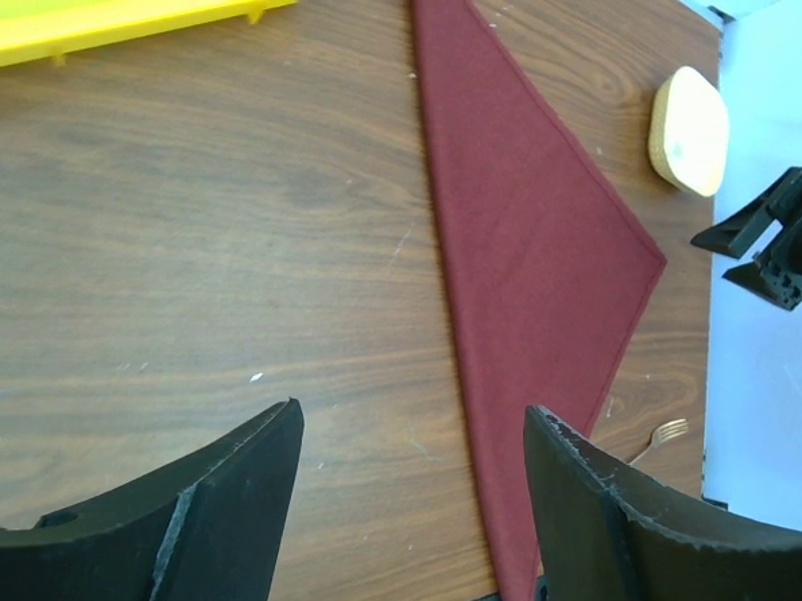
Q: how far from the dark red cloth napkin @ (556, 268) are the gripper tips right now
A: 441 mm.
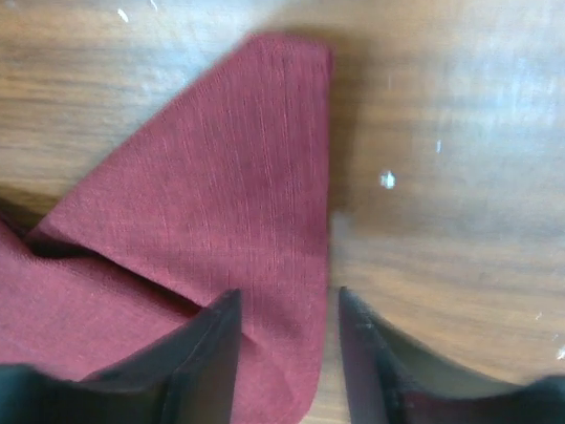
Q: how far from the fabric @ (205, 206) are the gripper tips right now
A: 47 mm.
